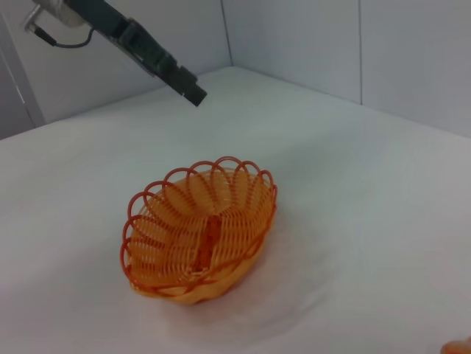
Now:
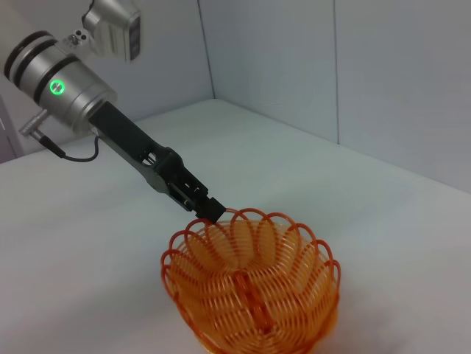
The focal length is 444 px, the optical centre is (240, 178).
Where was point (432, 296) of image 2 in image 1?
[460, 240]
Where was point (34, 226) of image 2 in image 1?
[61, 188]
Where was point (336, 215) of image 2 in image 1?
[360, 170]
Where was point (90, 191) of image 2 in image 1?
[112, 155]
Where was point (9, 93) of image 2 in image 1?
[28, 61]
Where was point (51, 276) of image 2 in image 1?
[80, 232]
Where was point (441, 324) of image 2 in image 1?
out of view
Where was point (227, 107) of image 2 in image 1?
[243, 73]
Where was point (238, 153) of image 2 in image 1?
[258, 115]
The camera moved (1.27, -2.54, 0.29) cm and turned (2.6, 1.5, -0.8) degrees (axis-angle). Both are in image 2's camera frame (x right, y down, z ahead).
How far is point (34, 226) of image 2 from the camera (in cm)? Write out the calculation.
In image 1: (61, 188)
Lens distortion: small
Corrected for the turn = (61, 188) rotated by (-2.6, -1.5, 0.8) degrees = (47, 206)
Parallax in y = 206 - 226 = -20 px
Pixels from centre = 206 - 178 = 28 px
Depth = (focal length * move down - pixels from centre * move ahead) / parallax = (444 * (-2.54) - 28 * 0.29) / (-20) = (-1127.76 - 8.12) / (-20) = -1135.88 / (-20) = 56.8 cm
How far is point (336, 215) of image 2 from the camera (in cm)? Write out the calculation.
In image 1: (360, 170)
Lens distortion: small
Corrected for the turn = (360, 170) rotated by (-2.6, -1.5, 0.8) degrees = (348, 192)
Parallax in y = 192 - 215 = -23 px
Pixels from centre = 192 - 178 = 14 px
Depth = (focal length * move down - pixels from centre * move ahead) / parallax = (444 * (-2.54) - 14 * 0.29) / (-23) = (-1127.76 - 4.06) / (-23) = -1131.82 / (-23) = 49.2 cm
